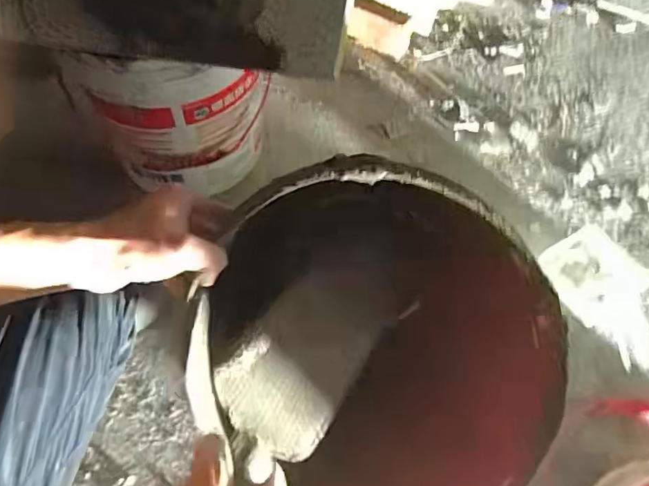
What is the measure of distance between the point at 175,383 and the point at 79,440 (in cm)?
23.6

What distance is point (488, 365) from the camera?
46.6 cm

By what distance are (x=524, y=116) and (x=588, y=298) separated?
0.379 m

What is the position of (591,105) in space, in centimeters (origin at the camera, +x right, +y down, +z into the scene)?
(51.4, -27.8, 105.1)

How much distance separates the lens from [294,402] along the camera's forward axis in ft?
1.428

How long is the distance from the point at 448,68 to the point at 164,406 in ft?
2.811

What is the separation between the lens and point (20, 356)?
18.97 inches

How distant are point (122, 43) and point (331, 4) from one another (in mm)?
279

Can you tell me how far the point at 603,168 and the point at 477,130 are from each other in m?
0.218

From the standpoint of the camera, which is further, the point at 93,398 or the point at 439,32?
the point at 439,32

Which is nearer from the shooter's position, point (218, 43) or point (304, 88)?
point (218, 43)

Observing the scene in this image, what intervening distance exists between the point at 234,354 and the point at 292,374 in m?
0.051

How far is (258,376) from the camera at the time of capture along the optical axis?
42.4cm

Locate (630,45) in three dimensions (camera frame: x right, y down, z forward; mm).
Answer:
(647, -434, 1140)

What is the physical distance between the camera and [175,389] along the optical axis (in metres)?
0.754

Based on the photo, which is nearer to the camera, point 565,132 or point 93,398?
point 93,398

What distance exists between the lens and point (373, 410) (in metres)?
0.475

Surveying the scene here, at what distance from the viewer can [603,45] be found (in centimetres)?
113.3

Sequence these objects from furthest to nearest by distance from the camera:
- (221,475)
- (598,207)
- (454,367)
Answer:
(598,207) > (454,367) > (221,475)

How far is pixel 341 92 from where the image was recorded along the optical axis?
3.358 feet

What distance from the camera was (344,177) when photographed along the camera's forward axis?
0.410 metres

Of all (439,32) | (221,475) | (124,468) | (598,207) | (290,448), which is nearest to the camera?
(221,475)

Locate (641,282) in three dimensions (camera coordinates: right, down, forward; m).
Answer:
(0.460, 0.047, 0.853)
